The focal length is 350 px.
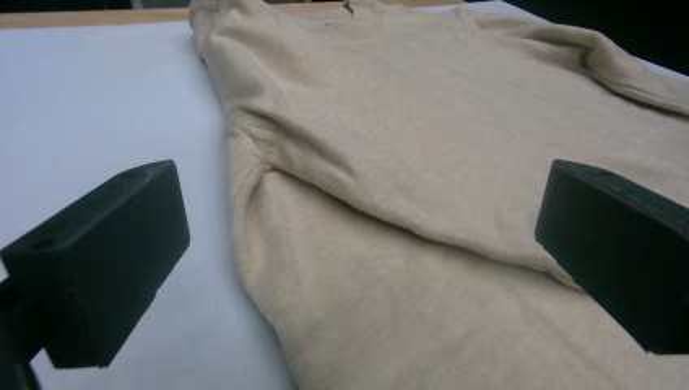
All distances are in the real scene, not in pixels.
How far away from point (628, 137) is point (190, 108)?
35.5 cm

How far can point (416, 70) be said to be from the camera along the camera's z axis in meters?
0.338

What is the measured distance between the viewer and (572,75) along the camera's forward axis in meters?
0.387

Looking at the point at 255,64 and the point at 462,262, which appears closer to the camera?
the point at 462,262

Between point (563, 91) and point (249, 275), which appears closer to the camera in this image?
point (249, 275)

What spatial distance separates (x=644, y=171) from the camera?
0.263 metres

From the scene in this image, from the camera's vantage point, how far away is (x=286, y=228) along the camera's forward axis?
17.0 cm

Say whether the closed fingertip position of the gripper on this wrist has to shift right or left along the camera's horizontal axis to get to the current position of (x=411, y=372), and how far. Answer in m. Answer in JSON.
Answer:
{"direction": "right", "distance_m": 0.020}

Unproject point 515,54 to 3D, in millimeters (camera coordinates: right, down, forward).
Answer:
(199, -164, 408)

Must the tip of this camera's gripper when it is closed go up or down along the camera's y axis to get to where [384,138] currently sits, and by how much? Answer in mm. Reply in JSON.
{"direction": "up", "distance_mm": 33}

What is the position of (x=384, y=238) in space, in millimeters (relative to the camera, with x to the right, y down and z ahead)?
(20, 21, 177)

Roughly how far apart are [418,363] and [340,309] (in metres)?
0.036

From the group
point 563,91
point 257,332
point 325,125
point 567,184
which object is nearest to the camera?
point 567,184

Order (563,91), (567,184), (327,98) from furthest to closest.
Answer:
(563,91), (327,98), (567,184)

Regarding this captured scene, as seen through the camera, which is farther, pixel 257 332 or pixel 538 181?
pixel 538 181

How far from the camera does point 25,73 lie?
24.2 centimetres

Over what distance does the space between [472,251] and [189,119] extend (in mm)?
191

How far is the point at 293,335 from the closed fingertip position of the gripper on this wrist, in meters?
0.066

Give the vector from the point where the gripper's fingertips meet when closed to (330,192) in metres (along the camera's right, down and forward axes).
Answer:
(-0.012, 0.003, 0.075)

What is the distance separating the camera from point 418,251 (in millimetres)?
175

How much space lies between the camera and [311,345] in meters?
0.130

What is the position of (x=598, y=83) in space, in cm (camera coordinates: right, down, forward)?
(27.8, -12.3, 38.3)

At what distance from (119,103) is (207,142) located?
73 millimetres

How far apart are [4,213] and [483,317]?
0.219 metres

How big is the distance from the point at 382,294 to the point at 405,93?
0.192 m

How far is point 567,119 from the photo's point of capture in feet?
1.019

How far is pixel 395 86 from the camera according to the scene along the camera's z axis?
0.983ft
